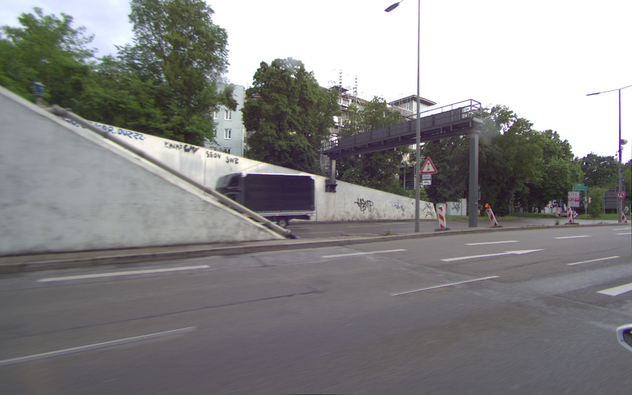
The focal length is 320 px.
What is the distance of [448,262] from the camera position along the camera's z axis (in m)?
7.77

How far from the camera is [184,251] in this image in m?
8.13

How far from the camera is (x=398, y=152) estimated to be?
1319 inches

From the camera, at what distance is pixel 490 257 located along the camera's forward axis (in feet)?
28.0

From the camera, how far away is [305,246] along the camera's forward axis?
9.88m

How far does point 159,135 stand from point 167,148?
35.5 inches

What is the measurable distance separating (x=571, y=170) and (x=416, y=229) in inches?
2788

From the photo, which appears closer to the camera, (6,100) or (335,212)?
(6,100)

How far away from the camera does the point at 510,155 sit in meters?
39.4

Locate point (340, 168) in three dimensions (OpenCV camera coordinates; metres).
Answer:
(2.42, -3.41, 36.25)

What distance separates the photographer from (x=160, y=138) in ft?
67.9

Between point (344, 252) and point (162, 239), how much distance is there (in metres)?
4.98

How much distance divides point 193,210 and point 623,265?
36.6 ft

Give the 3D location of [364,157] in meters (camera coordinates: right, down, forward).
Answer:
(4.76, -4.18, 33.54)

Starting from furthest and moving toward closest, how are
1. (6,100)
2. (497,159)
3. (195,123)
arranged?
1. (497,159)
2. (195,123)
3. (6,100)

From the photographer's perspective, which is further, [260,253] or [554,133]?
[554,133]

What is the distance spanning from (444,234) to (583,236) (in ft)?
20.1

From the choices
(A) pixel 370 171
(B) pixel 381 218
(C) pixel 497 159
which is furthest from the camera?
(C) pixel 497 159

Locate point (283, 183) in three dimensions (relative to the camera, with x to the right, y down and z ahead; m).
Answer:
(-2.20, -1.01, 20.28)

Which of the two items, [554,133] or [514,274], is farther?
[554,133]

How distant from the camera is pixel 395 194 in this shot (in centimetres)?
3201

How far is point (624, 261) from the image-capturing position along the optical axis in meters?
8.32

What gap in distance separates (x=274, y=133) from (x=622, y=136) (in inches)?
1188
